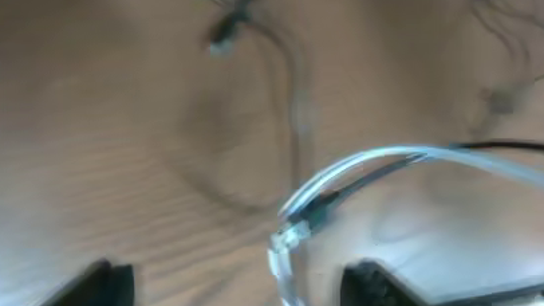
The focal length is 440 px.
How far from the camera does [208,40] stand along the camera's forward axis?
0.253 metres

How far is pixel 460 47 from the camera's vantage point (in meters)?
0.487

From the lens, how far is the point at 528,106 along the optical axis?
2.102ft

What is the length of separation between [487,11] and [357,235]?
353mm

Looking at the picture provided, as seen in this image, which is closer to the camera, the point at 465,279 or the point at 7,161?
the point at 7,161

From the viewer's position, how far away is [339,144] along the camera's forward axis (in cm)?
34.3

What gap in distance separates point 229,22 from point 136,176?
0.363ft

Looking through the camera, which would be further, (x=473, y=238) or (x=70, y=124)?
(x=473, y=238)

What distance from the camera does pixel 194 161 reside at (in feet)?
0.818

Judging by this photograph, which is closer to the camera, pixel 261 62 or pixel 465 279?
pixel 261 62

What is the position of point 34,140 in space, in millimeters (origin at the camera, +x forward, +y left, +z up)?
(188, 107, 6)

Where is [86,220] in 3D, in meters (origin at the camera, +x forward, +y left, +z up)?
(0.206, 0.090, -0.033)

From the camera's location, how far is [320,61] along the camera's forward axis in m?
0.325

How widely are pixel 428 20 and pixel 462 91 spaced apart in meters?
0.101

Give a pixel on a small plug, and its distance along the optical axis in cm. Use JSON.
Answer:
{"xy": [228, 27], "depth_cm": 26.3}

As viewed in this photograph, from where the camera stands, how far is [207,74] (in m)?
0.254

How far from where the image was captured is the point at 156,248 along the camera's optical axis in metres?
0.234

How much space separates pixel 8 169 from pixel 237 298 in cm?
15.6
